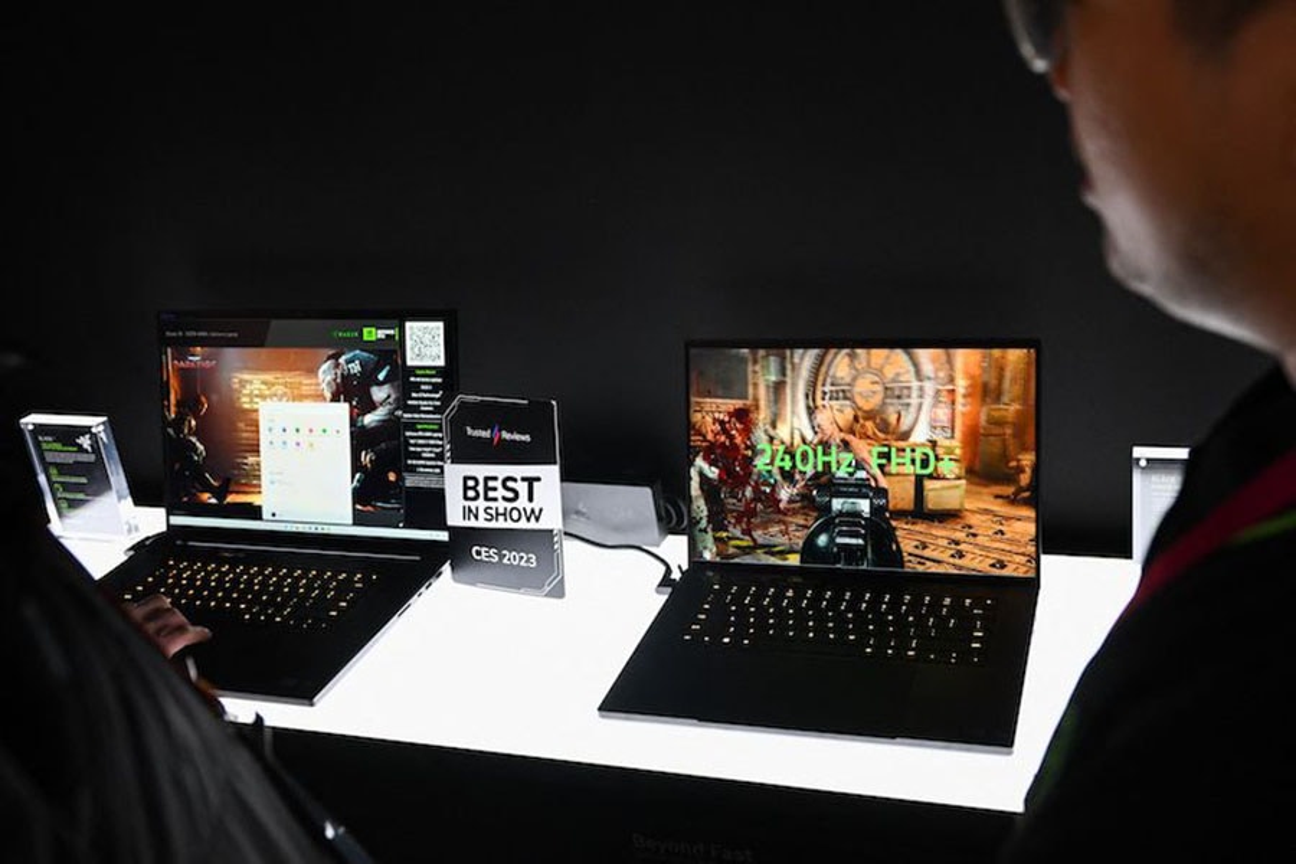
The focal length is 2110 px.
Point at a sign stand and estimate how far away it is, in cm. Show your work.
Position in the image: (504, 494)
Edge pixels: (493, 396), (514, 591)
Size in the image = sqrt((514 - 493)^2 + (591 - 396)^2) = 196 px
Real size: about 19.8 cm
Depth = focal length * real size / size in the image = 2110 * 19.8 / 196 = 213.2 cm
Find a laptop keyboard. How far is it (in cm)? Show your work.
Position in the image: (844, 619)
Edge pixels: (697, 611), (991, 628)
Size in the image = sqrt((991 - 697)^2 + (628 - 611)^2) = 294 px
Real size: about 27.6 cm
Depth = focal length * real size / size in the image = 2110 * 27.6 / 294 = 198.1 cm
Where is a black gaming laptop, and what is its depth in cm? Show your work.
Position in the image: (854, 545)
Edge pixels: (746, 722), (971, 346)
Size in the image = sqrt((971 - 746)^2 + (722 - 346)^2) = 438 px
Real size: about 42.4 cm
Depth = focal length * real size / size in the image = 2110 * 42.4 / 438 = 204.3 cm
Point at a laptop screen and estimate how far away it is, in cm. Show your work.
Position in the image: (866, 455)
Edge pixels: (690, 447), (1038, 464)
Size in the image = sqrt((1038 - 690)^2 + (464 - 447)^2) = 348 px
Real size: about 34.2 cm
Depth = focal length * real size / size in the image = 2110 * 34.2 / 348 = 207.4 cm
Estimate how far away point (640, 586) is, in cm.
215.9
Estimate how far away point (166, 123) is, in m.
2.40
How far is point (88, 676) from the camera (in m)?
1.11
